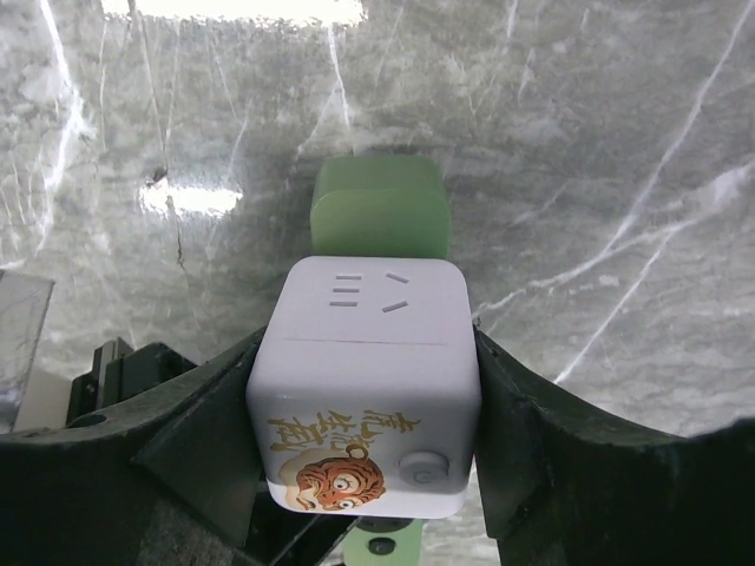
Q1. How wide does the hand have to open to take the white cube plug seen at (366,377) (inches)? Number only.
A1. 2

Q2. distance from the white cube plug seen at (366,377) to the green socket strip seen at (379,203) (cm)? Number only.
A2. 6

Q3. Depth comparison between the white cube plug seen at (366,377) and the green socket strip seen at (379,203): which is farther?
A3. green socket strip

